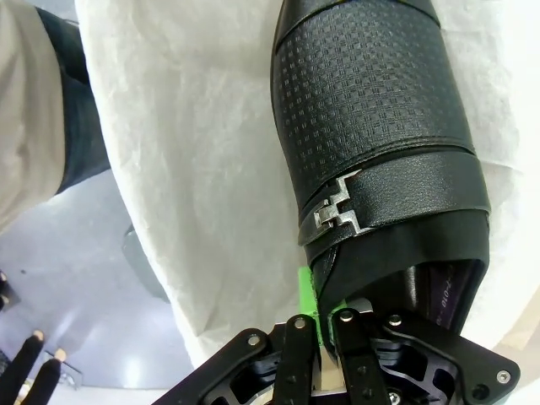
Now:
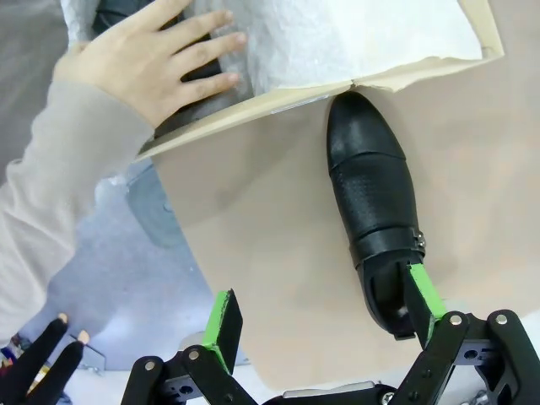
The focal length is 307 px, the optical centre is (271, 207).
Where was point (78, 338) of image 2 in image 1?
[55, 356]
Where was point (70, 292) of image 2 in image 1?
[47, 311]
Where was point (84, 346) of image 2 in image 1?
[62, 363]
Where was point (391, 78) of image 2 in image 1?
[519, 337]
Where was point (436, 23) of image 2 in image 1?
out of view
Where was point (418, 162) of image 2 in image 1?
hidden
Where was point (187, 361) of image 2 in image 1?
on the gripper
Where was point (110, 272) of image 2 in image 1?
[91, 296]
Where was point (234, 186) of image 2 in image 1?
hidden
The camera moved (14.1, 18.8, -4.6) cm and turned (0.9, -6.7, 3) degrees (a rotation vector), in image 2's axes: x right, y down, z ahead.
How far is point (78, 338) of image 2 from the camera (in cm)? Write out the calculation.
In image 1: (55, 356)
Lens distortion: too large to triangulate
Estimated depth ≈ 182.6 cm
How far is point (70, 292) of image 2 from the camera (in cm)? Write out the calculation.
In image 1: (47, 311)
Lens distortion: too large to triangulate
Estimated depth ≈ 170.4 cm
